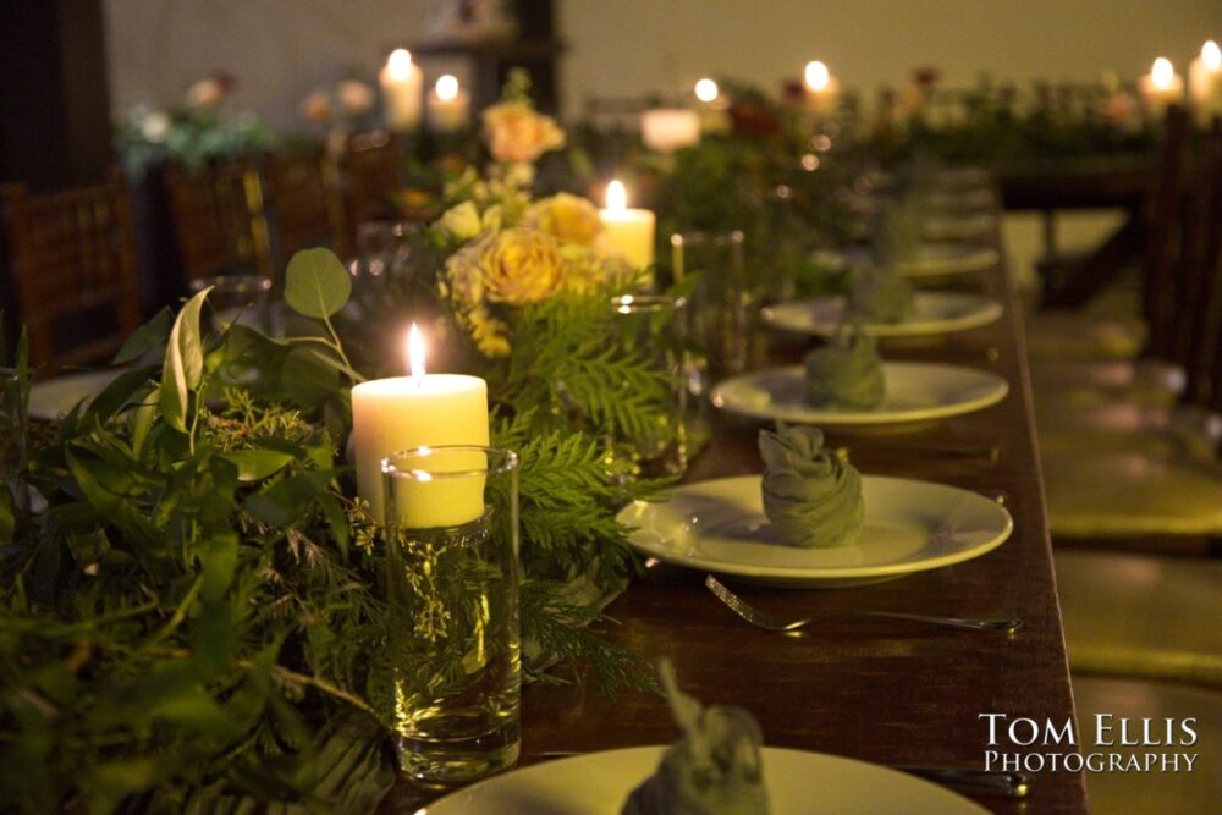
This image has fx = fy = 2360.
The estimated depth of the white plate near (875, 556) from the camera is 1.57 m.
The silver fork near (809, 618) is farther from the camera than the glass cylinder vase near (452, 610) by 0.22 m.
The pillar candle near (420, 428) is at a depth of 1.39 m.
